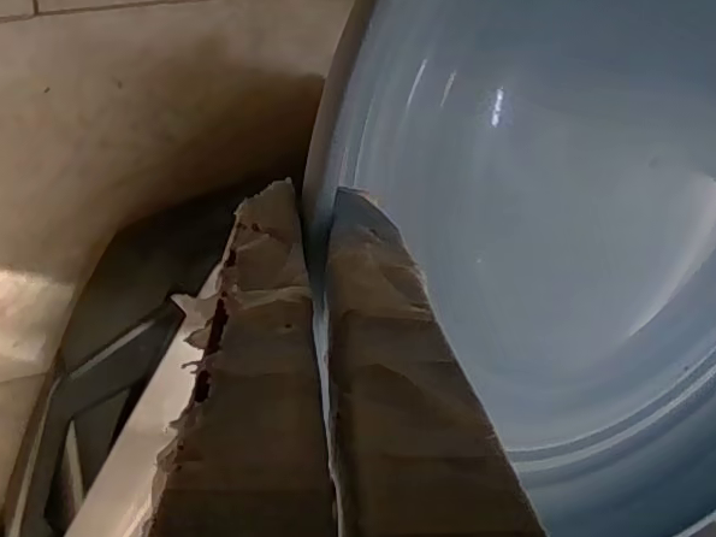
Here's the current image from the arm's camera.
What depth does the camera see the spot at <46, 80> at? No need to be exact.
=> 60 cm
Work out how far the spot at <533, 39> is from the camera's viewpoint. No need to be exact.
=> 17 cm
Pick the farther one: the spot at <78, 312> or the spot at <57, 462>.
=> The spot at <78, 312>
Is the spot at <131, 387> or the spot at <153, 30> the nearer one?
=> The spot at <131, 387>
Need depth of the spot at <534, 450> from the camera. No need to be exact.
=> 21 cm
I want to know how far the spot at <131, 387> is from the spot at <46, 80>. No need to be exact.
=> 27 cm
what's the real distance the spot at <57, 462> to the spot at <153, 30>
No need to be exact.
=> 35 cm
